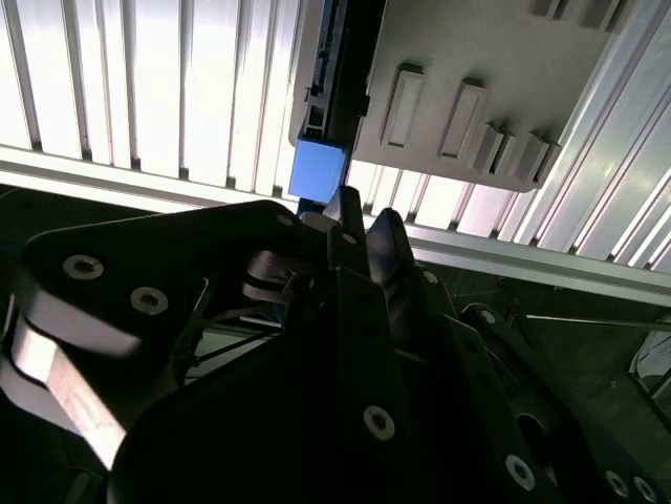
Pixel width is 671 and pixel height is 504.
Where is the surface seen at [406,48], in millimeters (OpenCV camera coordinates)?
(50, -140, 287)

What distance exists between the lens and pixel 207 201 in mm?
364

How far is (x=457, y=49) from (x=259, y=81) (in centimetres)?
14.4

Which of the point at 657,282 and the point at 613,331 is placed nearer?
the point at 657,282

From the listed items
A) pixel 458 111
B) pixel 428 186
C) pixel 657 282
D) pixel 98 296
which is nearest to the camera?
pixel 98 296

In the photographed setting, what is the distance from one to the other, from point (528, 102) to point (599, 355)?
1.568 m

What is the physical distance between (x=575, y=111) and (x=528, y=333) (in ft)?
3.253

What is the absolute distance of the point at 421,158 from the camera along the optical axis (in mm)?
329

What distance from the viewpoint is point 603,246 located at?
0.380 meters

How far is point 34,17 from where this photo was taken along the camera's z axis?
0.940 feet

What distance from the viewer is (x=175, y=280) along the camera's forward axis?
0.258 ft

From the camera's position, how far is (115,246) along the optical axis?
80mm

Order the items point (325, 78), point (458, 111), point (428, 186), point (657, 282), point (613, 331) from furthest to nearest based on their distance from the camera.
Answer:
1. point (613, 331)
2. point (657, 282)
3. point (428, 186)
4. point (458, 111)
5. point (325, 78)

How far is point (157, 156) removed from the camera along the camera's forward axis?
34.2 centimetres

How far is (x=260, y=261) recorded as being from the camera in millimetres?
106

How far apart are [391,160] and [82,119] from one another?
0.815ft

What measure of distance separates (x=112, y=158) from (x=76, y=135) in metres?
0.031

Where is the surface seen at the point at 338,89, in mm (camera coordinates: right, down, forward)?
(1, -63, 163)

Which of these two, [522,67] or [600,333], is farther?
[600,333]

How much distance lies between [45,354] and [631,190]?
0.416 metres

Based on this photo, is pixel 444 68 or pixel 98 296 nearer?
pixel 98 296

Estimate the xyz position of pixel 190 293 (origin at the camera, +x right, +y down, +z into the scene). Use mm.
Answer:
(-28, 9, 81)

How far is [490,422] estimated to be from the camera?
2.91 inches
